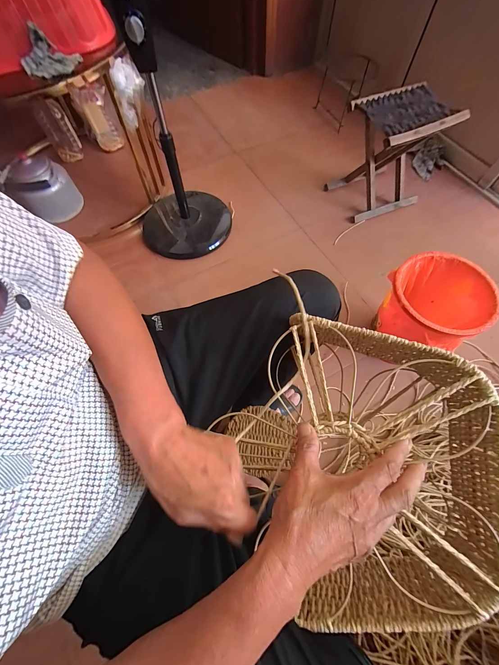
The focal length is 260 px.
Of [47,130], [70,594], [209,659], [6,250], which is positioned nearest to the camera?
[209,659]

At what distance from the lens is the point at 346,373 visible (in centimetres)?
84.2

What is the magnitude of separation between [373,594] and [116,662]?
0.933 feet

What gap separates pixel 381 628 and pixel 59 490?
353 mm

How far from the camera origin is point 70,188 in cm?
108.2

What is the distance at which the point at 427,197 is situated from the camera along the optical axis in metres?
1.218

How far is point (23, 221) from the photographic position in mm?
250

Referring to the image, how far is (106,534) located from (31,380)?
20.6 cm

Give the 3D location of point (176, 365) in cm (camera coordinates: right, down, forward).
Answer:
(-12.0, 5.8, 41.5)

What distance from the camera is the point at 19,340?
0.178 metres

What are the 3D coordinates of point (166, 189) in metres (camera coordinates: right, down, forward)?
(-0.361, -0.601, 1.183)

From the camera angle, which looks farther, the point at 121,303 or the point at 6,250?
the point at 121,303

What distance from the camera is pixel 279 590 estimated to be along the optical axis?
0.188 meters

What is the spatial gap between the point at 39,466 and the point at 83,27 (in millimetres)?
1110

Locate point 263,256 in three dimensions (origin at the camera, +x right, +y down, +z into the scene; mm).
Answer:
(56, -299, 1108)

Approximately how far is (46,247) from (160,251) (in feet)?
2.749

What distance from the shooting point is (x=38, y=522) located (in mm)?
204

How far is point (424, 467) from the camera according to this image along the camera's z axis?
26.8 centimetres

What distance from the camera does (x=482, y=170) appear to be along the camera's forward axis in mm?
1214

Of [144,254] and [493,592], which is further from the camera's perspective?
[144,254]

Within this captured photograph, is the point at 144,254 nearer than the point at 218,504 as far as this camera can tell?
No

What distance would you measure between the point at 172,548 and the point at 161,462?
0.138 meters

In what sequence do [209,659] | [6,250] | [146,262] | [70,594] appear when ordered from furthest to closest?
[146,262]
[70,594]
[6,250]
[209,659]
